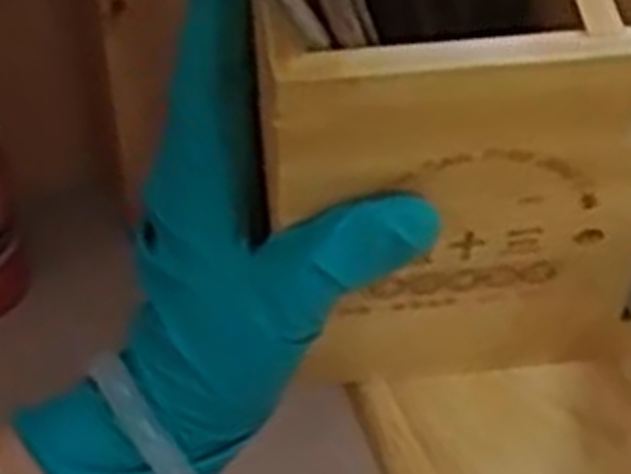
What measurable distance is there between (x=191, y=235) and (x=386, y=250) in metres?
0.071

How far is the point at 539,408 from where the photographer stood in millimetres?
452

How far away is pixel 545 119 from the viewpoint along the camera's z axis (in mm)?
360

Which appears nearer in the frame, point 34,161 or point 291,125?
point 291,125

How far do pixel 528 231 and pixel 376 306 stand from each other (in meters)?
0.052

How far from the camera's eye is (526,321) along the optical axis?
1.428 feet

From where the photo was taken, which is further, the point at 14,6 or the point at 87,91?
the point at 87,91

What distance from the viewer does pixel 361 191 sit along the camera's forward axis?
373 mm

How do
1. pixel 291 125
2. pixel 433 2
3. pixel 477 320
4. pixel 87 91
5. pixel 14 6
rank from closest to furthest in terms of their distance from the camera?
pixel 291 125, pixel 433 2, pixel 477 320, pixel 14 6, pixel 87 91

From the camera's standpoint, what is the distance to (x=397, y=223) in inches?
14.40

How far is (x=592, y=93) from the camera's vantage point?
35.4cm

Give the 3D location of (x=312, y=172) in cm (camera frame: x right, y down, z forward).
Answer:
(-0.1, -1.7, 36.2)

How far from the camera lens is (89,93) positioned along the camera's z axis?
4.101 feet

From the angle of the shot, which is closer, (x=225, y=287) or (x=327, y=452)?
(x=225, y=287)

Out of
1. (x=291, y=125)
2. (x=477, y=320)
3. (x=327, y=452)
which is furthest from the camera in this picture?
(x=327, y=452)

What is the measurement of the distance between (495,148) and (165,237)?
111 millimetres

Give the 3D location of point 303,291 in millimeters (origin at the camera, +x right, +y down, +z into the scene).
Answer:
(-3, 15, 383)

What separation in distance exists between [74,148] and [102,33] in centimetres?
19.0

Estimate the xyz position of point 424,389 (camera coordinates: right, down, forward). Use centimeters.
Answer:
(3.5, 5.0, 45.6)

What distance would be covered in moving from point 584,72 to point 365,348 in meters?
0.128

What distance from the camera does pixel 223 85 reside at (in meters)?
0.405

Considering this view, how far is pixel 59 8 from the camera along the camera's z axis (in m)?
1.130

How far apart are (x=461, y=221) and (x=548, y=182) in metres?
0.027
